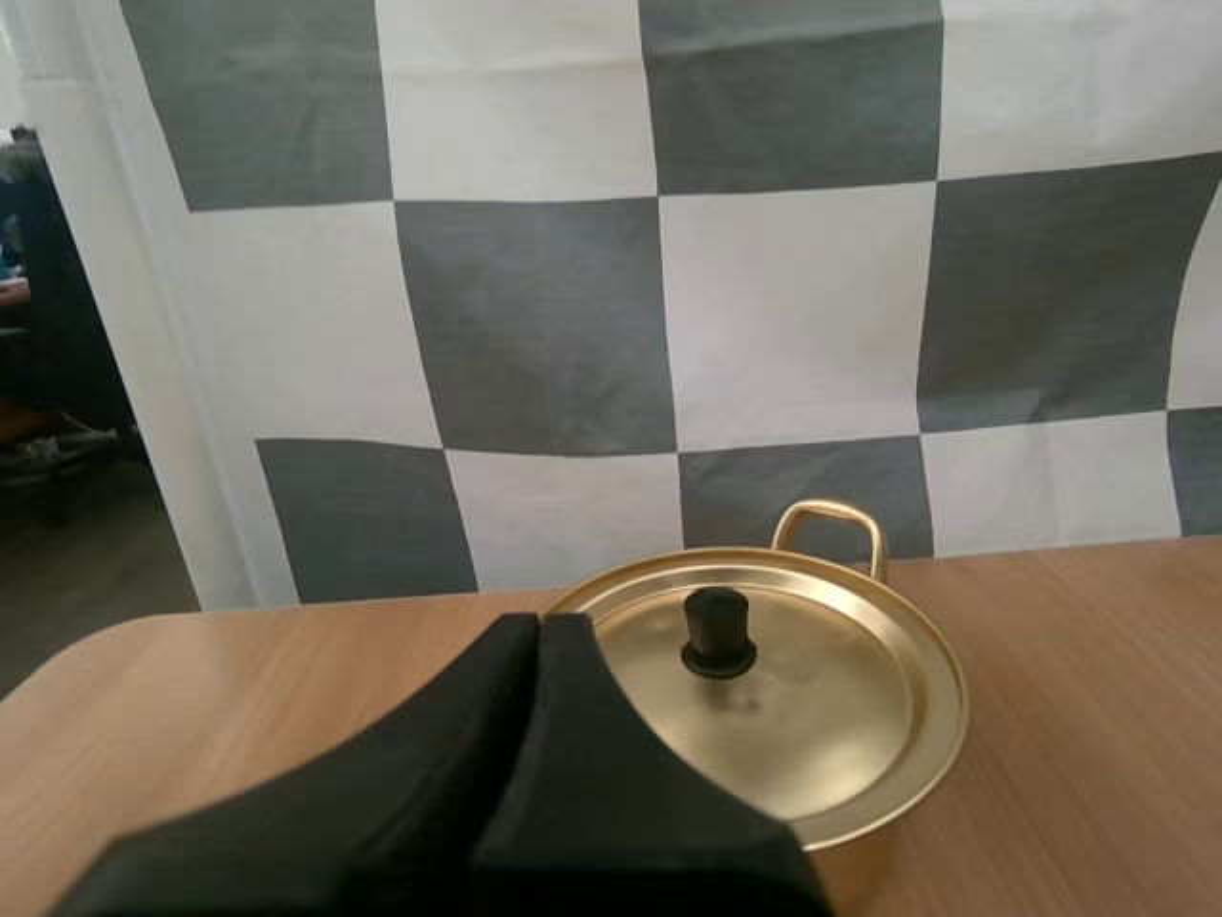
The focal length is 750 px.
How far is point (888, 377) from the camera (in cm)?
46.2
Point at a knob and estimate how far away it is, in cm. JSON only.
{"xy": [720, 633], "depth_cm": 26.5}
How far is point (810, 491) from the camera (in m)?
0.470
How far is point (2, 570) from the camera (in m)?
2.186
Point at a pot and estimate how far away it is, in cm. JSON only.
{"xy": [820, 725], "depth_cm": 24.7}
